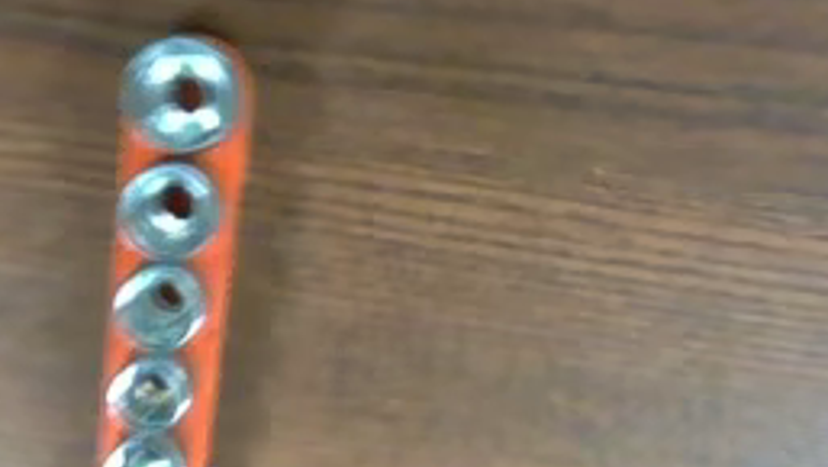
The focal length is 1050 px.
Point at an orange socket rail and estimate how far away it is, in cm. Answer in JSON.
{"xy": [188, 101], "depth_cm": 15.0}
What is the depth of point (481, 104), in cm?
16.2
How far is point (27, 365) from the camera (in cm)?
17.7
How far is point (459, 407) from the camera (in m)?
0.175
